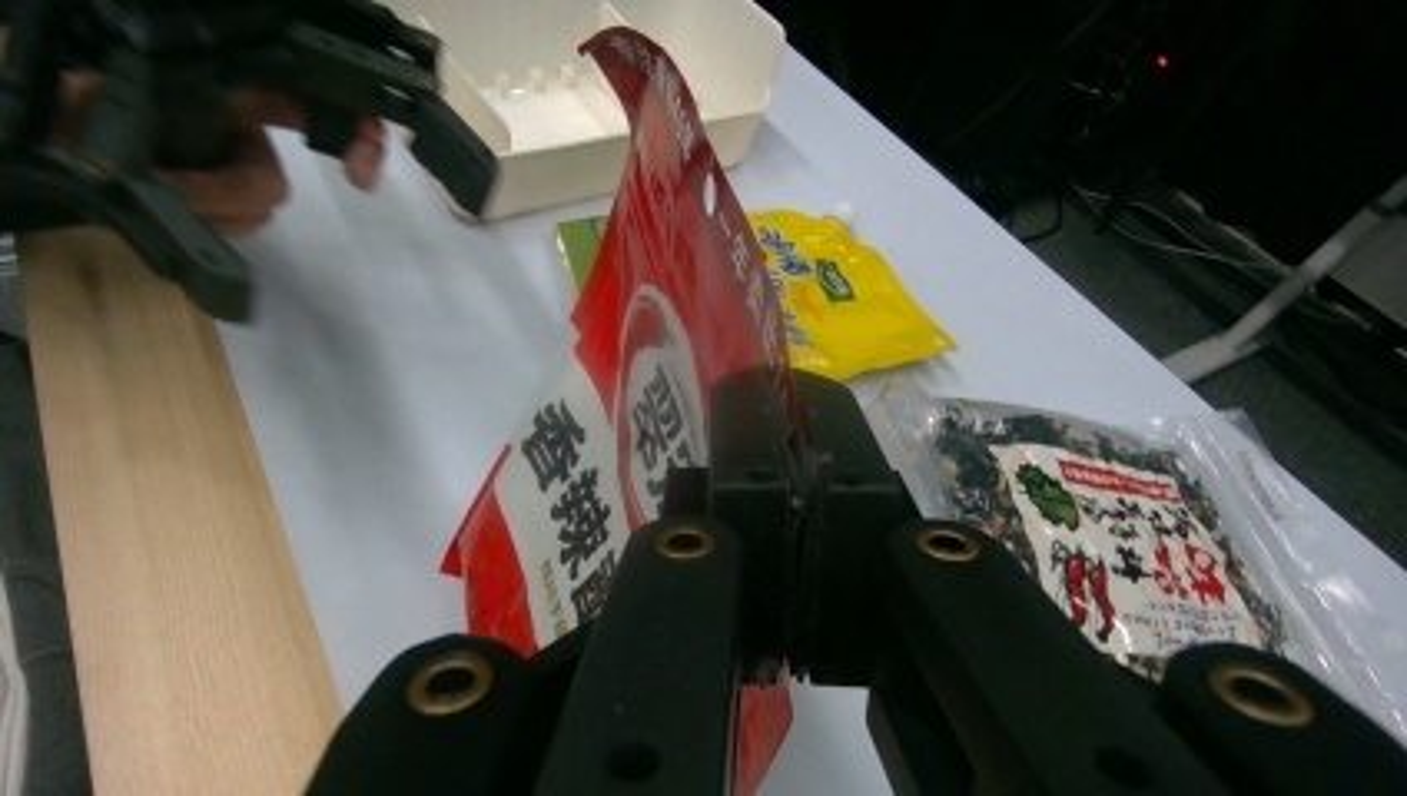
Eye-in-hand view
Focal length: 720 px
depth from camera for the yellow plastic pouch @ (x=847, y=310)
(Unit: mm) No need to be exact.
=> I'd estimate 422 millimetres.
